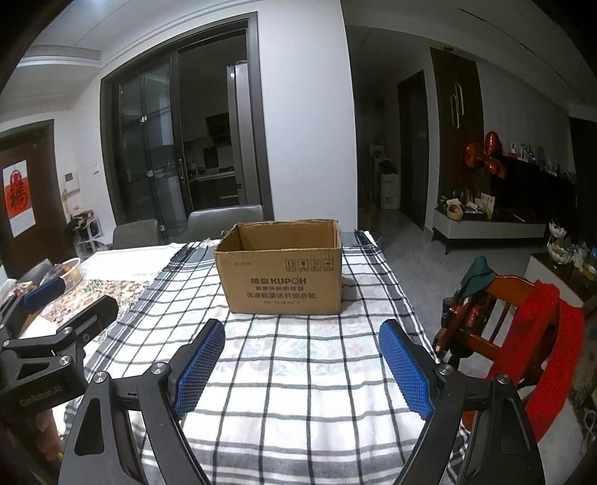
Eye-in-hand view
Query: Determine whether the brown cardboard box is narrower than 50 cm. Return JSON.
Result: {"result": true}
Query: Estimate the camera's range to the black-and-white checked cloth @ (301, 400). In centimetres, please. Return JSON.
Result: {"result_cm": 28.6}
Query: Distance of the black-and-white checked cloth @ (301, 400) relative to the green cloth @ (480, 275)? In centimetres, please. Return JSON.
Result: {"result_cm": 46.6}
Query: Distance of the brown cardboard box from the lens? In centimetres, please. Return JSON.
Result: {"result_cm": 40.3}
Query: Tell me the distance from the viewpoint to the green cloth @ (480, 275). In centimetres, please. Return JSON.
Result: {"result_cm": 41.8}
